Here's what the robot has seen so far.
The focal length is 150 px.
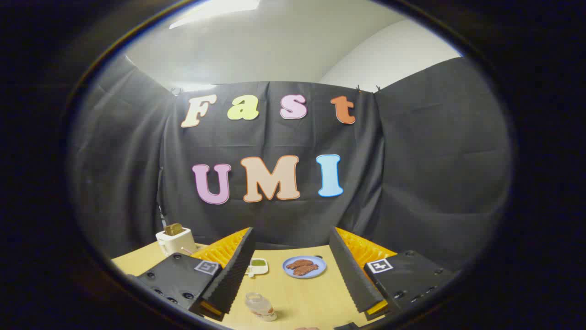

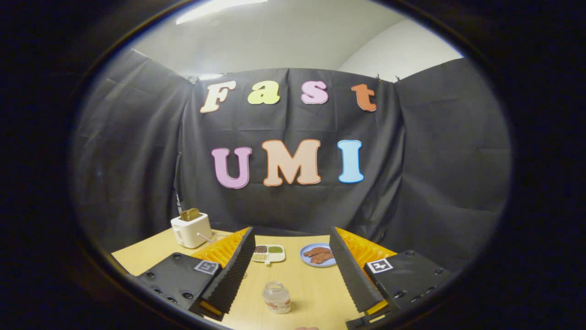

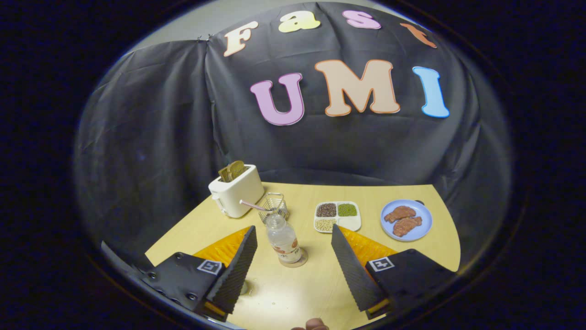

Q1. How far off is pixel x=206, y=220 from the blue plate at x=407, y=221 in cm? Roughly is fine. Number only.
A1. 76

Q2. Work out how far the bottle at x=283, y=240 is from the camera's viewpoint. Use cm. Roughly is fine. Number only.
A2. 26

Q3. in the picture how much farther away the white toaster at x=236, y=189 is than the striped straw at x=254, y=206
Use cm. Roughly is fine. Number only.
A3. 9

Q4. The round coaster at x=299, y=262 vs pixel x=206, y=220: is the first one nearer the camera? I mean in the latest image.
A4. yes

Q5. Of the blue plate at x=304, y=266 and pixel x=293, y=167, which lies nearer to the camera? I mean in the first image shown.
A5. blue plate at x=304, y=266

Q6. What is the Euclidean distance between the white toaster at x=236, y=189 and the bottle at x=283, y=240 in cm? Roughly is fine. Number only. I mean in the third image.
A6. 32

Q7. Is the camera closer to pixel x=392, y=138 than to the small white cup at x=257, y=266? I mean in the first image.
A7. no

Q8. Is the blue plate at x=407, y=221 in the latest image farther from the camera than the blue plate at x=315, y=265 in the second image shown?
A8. no

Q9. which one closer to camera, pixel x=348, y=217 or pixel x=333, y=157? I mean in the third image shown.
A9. pixel x=348, y=217

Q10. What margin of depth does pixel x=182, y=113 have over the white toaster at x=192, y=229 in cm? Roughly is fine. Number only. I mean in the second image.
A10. 39

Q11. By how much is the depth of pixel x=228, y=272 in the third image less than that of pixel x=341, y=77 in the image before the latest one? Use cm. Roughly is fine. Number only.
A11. 81

